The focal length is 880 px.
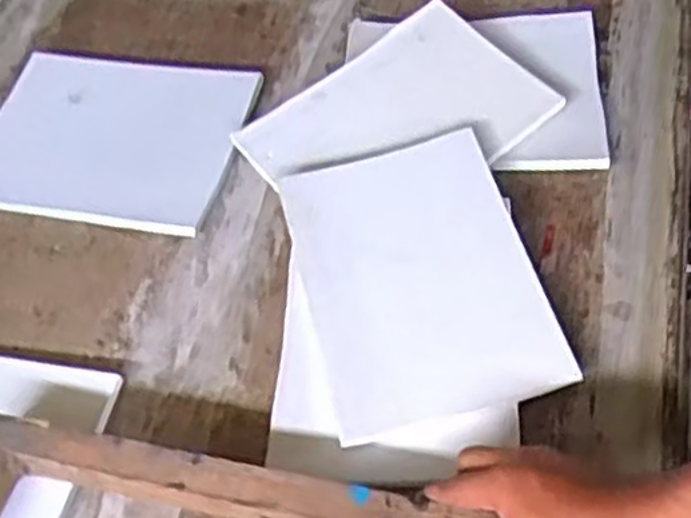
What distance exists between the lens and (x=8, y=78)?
0.977 metres

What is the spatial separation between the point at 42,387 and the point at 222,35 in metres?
0.457

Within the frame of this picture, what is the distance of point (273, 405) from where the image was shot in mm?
690

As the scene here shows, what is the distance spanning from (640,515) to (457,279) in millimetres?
279

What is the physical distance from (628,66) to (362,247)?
352 mm

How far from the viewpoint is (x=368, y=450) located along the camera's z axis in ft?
2.167

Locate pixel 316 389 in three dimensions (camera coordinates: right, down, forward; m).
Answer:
(-0.023, 0.102, 0.688)

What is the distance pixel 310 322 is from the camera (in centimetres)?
71.5

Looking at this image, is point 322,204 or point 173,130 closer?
point 322,204

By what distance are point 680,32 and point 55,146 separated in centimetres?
63.1

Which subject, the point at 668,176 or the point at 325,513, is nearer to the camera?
the point at 325,513

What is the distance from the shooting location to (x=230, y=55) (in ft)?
3.168

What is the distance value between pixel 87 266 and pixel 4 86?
29.0 cm

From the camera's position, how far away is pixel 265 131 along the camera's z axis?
2.717ft

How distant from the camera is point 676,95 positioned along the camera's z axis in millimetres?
825

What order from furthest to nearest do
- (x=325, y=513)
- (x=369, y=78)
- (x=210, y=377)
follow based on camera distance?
(x=369, y=78) → (x=210, y=377) → (x=325, y=513)

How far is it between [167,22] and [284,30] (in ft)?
0.474

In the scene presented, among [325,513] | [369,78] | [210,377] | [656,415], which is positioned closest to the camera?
[325,513]

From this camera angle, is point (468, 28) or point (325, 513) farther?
point (468, 28)

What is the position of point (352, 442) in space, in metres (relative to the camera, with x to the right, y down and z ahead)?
(0.005, 0.139, 0.664)

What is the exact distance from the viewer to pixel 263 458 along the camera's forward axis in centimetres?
68.0

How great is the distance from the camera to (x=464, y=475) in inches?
23.03

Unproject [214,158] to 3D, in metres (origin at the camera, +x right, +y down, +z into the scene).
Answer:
(-0.128, -0.099, 0.865)
